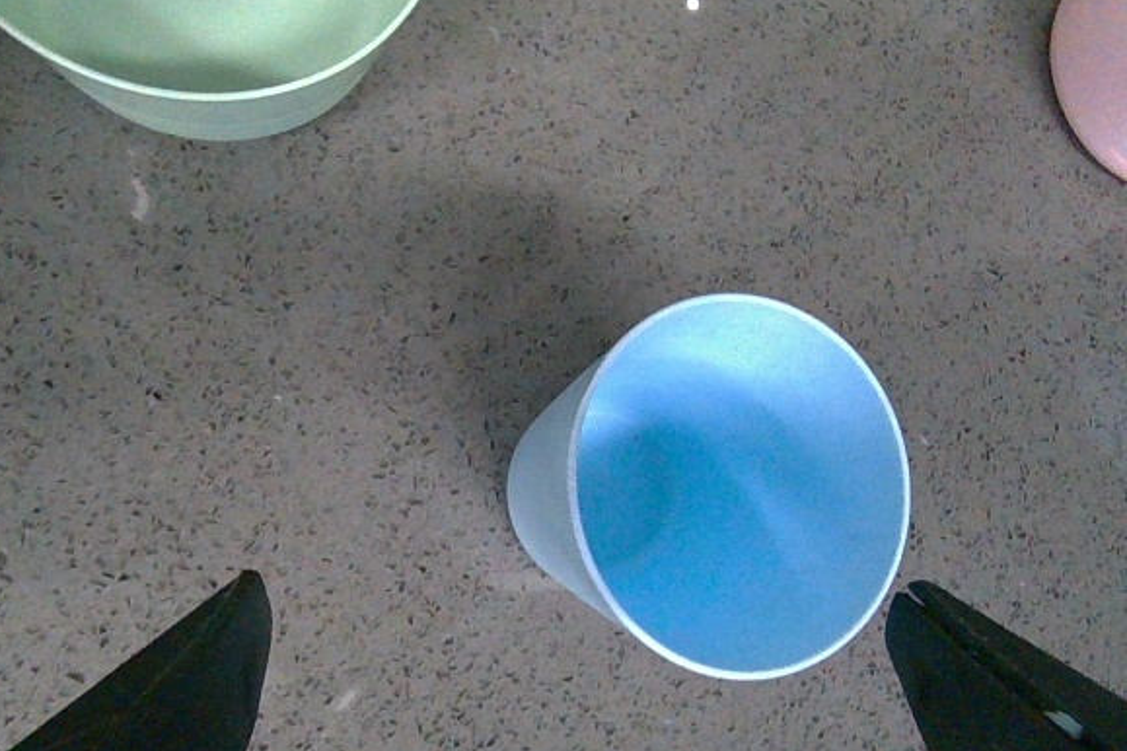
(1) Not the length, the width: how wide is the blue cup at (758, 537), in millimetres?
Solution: 74 mm
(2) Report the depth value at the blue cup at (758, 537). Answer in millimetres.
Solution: 194 mm
